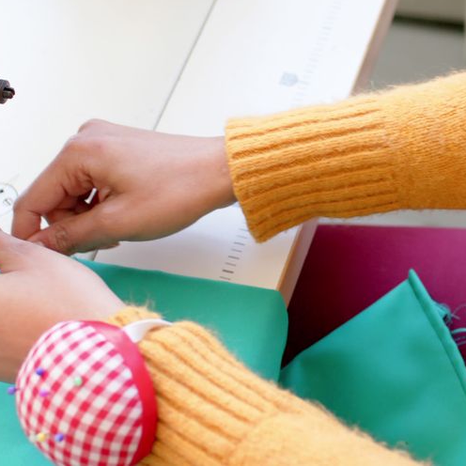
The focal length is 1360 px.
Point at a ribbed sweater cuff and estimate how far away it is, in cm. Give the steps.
Position in the image: (311, 163)
Endpoints: (231, 178), (390, 151)
Apparent size = sqrt((390 - 231)^2 + (178 - 151)^2) = 161 px
True size ≈ 8.5 cm
Distance from the camera = focal length * true size / apparent size = 1360 * 8.5 / 161 = 71.8 cm
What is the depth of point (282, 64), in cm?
82.6
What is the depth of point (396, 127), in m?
0.72
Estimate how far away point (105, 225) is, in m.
0.72
